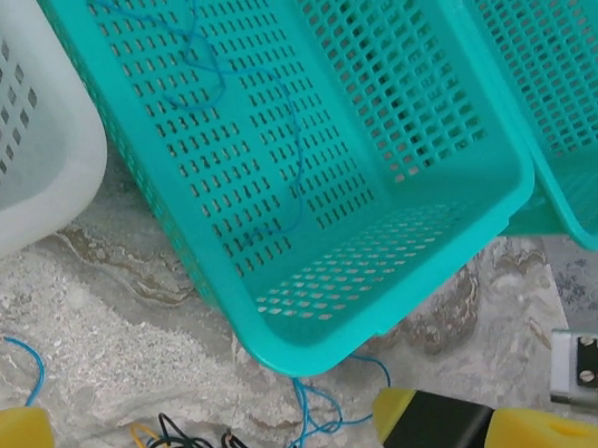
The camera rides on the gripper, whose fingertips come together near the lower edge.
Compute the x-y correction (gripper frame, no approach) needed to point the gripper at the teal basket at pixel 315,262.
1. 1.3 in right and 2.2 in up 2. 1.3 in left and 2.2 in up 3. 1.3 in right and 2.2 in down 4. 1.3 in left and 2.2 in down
3. 1.3 in right and 2.2 in down
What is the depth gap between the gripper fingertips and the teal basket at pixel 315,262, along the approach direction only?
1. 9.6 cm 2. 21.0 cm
2. 21.0 cm
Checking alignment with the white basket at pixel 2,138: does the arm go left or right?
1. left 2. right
1. left
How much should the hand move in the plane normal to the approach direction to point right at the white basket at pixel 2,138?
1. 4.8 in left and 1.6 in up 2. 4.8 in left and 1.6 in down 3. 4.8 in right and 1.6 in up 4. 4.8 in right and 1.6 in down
1. 4.8 in left and 1.6 in up
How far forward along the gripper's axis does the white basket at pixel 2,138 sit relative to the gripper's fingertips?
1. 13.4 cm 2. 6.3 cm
1. 13.4 cm
